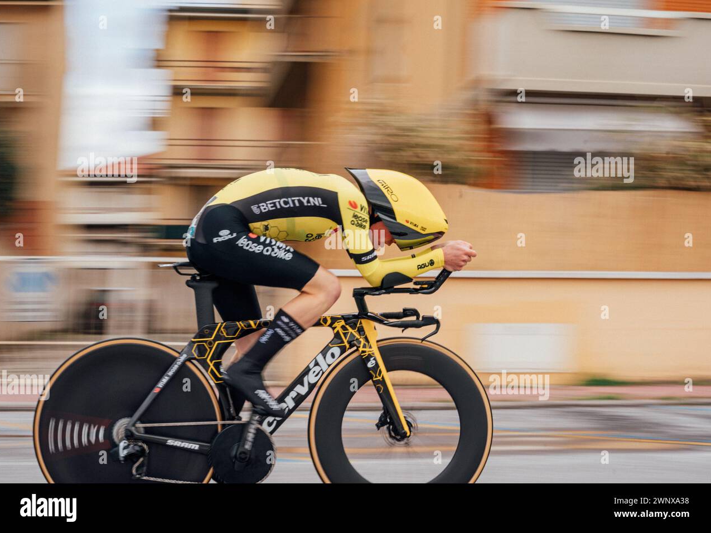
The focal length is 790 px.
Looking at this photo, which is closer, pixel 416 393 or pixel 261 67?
pixel 416 393

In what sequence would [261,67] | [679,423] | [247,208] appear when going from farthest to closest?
[261,67], [679,423], [247,208]

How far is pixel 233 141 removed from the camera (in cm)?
1365

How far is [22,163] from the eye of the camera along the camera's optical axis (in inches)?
636

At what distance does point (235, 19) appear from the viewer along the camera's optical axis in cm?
2628

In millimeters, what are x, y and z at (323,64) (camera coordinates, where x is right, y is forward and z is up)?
(-523, 12726, 3270)

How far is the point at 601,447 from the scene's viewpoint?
5514mm

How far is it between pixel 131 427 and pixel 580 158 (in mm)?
8368

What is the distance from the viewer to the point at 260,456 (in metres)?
3.57

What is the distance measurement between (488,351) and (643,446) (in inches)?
114

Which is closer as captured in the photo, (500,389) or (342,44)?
(500,389)

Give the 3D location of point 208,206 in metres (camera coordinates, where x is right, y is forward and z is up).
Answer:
(-0.68, 3.65, 0.28)

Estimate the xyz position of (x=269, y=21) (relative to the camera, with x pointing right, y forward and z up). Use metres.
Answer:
(-1.63, 14.94, 4.65)

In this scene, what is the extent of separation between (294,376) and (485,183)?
3326mm

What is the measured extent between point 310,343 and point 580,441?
10.2ft

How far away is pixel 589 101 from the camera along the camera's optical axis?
36.2 ft

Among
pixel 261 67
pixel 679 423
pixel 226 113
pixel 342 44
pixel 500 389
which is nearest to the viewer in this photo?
pixel 679 423

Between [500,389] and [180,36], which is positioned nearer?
[500,389]

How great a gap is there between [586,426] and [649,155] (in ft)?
14.8

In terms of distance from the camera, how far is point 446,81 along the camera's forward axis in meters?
10.9

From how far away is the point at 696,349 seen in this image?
868 centimetres

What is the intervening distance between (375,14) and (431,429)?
7976 mm

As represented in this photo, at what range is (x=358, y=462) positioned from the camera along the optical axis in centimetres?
373
